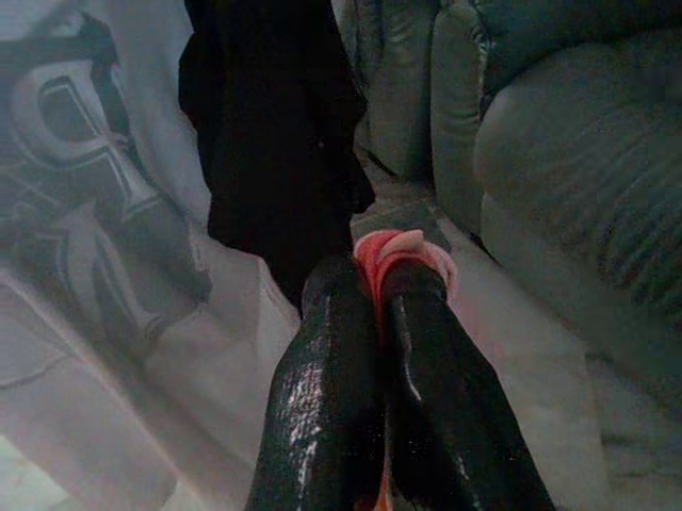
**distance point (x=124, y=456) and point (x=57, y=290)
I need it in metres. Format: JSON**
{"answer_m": 0.168}

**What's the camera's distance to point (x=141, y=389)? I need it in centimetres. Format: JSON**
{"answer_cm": 36.2}

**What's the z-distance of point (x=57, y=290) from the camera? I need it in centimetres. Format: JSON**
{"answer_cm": 29.3}

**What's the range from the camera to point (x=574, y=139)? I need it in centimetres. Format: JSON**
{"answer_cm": 54.8}

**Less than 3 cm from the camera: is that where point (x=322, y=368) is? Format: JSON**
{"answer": false}

